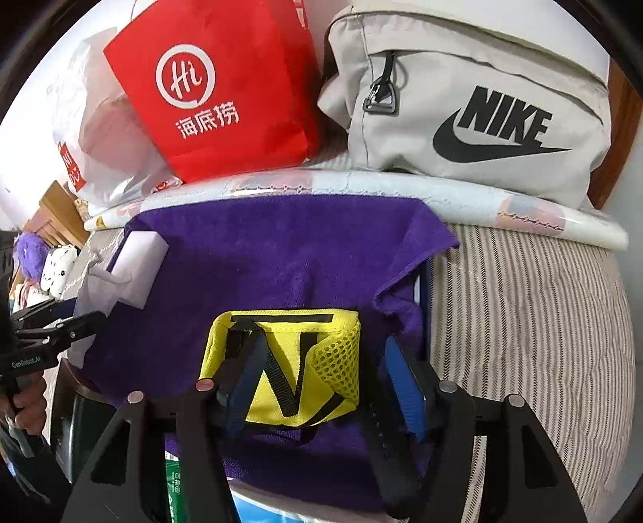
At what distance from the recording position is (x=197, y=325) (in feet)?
0.617

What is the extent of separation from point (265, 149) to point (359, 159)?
0.369 feet

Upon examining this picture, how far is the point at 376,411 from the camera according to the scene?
0.384 ft

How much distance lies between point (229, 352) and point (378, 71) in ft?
0.834

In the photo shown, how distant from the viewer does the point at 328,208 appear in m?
0.192

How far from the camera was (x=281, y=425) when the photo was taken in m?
0.116

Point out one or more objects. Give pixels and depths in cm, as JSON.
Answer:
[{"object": "sponge", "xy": [141, 261], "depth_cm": 20.2}, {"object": "towel", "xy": [281, 249], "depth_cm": 20.8}]

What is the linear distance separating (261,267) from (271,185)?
0.076 m

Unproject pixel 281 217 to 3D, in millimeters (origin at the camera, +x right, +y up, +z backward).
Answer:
(-39, 48, -204)

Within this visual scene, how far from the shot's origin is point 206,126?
0.231 meters

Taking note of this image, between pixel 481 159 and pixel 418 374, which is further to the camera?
pixel 481 159

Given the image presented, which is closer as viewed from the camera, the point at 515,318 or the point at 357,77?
the point at 515,318

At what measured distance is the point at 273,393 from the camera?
0.127m

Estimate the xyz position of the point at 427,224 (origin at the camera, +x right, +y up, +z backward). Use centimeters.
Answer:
(7.2, 3.5, -16.3)

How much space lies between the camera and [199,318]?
0.191 meters

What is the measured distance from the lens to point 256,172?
23.4 cm

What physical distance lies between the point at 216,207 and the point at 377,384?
0.680 feet

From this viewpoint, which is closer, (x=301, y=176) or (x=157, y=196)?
(x=301, y=176)
